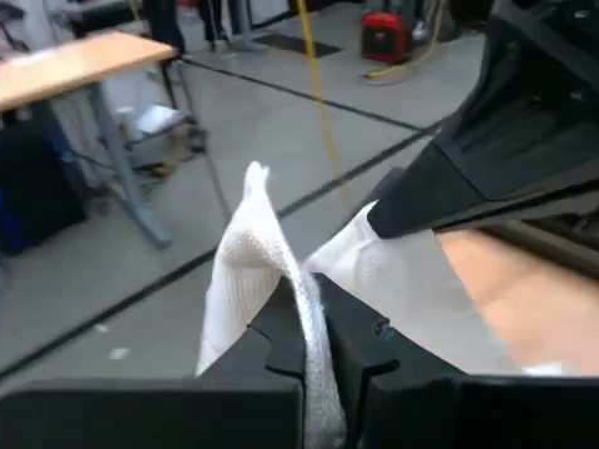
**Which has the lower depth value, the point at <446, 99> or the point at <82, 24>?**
In the depth comparison of the point at <446, 99> and the point at <82, 24>, the closer one is the point at <82, 24>.

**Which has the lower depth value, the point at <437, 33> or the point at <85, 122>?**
In the depth comparison of the point at <437, 33> and the point at <85, 122>, the closer one is the point at <85, 122>.

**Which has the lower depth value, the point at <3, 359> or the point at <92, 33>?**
In the depth comparison of the point at <3, 359> and the point at <92, 33>, the closer one is the point at <3, 359>.

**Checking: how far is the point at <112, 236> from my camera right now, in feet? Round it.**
The point at <112, 236> sits 7ft from the camera.

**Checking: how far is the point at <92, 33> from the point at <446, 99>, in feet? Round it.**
The direct distance between the point at <92, 33> and the point at <446, 99> works out to 8ft.

